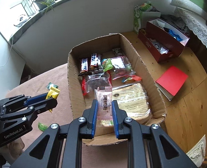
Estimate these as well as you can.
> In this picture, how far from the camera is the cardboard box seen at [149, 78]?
171 mm.
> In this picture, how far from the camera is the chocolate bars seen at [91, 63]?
245 mm.
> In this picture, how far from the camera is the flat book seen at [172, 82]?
406 mm.
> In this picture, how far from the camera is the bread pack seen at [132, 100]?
174 mm.
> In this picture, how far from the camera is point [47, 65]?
799 mm.
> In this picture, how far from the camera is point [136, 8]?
434 mm.
